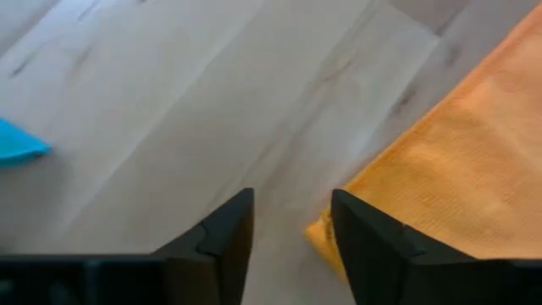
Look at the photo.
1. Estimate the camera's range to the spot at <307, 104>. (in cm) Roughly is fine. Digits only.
14
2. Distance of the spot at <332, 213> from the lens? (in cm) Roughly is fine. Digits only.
10
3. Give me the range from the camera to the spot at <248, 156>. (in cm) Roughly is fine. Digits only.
14
